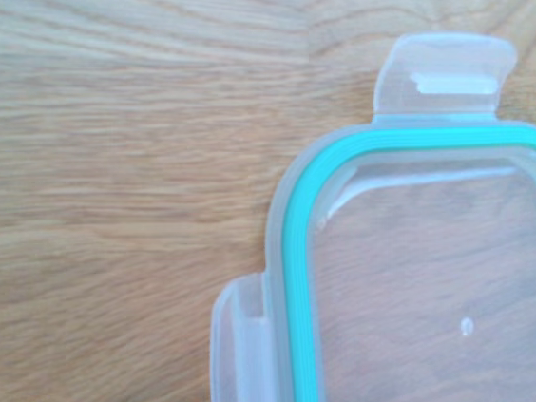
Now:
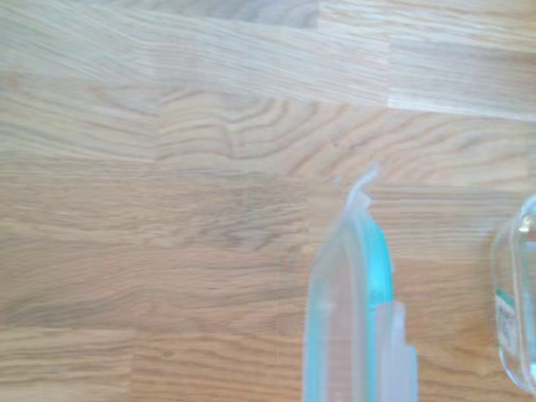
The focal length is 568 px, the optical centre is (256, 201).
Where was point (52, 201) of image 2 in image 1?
[127, 168]
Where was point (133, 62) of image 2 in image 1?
out of view
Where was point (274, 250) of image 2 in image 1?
[516, 209]
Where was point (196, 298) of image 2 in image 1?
[421, 321]
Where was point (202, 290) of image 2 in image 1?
[429, 303]
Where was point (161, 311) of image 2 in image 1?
[371, 359]
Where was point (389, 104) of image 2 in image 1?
out of view
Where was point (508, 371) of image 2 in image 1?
out of view
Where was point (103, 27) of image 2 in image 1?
out of view
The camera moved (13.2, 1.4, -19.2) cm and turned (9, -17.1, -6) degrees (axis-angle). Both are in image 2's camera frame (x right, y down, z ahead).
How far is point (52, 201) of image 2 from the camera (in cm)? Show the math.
Match in image 1: (127, 168)
Lens distortion: small
With the camera's turn undone = (127, 168) rotated by (-9, 17.1, 6) degrees = (298, 253)
Parallax in x = 298 - 52 = 246 px
Pixels from centre = 298 - 256 = 42 px
Depth = (focal length * move right - pixels from centre * move ahead) / parallax = (568 * 13.2 - 42 * (-19.2)) / 246 = (7497.6 - (-806.4)) / 246 = 8304 / 246 = 33.8 cm
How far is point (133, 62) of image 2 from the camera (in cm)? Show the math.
Match in image 1: out of view, so can't triangulate
Estimated depth ≈ 36.5 cm
